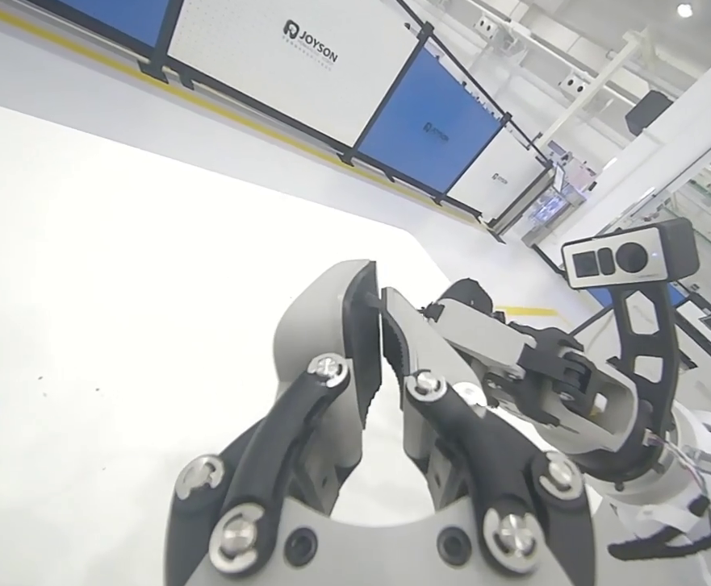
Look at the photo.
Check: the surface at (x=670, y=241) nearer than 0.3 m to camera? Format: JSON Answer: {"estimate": true}
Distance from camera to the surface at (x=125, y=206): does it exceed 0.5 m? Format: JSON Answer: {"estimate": false}
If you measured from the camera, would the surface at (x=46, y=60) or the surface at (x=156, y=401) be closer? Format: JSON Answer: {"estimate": "surface at (x=156, y=401)"}
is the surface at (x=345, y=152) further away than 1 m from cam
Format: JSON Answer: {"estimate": true}
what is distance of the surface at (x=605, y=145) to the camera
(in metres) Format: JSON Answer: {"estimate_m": 3.78}
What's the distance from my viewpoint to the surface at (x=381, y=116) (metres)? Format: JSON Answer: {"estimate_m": 2.47}
